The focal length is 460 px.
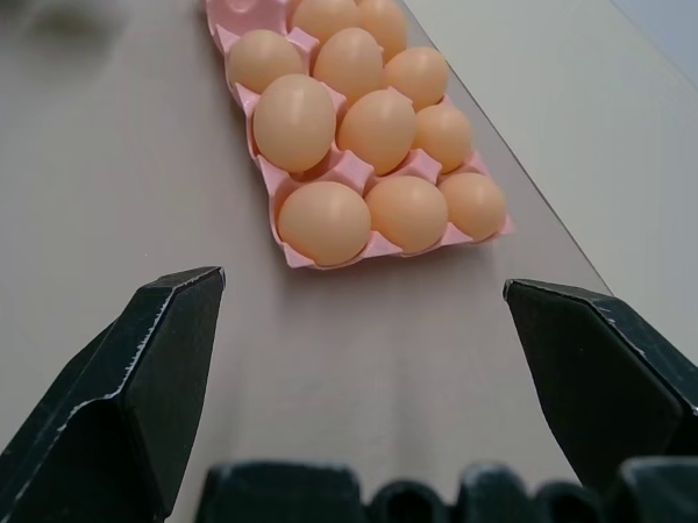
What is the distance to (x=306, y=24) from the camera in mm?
268

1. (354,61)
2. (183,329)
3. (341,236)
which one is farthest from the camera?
(354,61)

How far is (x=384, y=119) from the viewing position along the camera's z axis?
0.771ft

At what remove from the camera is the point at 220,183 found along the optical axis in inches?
9.28

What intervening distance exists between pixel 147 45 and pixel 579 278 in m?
0.300

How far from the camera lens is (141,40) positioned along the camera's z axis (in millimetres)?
266

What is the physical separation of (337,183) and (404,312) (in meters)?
0.072

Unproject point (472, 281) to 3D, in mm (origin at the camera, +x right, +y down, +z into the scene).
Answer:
(69, 11, 257)

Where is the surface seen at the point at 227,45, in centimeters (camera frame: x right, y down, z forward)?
(-6.4, -11.4, 23.9)

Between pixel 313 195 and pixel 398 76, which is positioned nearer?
pixel 313 195

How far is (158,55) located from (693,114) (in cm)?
54.6

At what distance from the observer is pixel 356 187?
8.81 inches

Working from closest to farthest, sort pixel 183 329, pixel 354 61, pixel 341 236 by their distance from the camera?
pixel 183 329 < pixel 341 236 < pixel 354 61

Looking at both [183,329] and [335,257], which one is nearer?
[183,329]

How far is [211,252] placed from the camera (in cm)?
21.2

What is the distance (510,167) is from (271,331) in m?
0.218

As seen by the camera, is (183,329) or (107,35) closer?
(183,329)

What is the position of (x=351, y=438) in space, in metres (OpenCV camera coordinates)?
(0.001, 0.073, 0.190)

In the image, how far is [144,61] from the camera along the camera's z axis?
10.19 inches

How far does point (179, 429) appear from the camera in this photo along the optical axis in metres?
0.073

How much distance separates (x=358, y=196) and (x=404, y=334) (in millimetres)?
70

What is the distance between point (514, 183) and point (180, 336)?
0.293 m

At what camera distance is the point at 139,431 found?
59 mm
